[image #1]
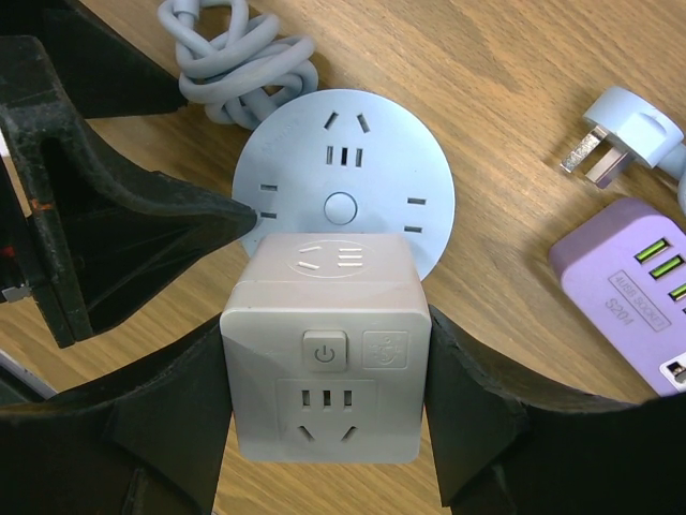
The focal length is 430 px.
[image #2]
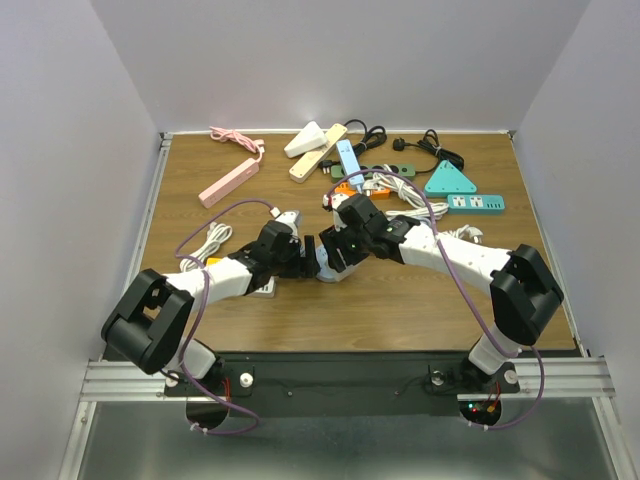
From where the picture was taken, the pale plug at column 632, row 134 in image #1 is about 6.4 in away.
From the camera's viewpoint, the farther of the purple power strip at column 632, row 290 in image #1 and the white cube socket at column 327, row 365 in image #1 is the purple power strip.
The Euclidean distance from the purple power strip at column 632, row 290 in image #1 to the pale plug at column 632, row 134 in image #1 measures 2.5 in.
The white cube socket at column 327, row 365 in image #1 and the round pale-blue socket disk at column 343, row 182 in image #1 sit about 3.6 in from each other.
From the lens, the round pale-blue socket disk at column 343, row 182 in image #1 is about 7.3 in away.
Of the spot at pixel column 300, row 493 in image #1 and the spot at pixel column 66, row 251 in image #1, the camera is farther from the spot at pixel column 300, row 493 in image #1.
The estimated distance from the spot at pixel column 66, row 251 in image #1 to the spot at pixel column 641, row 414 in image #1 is 4.6 in.
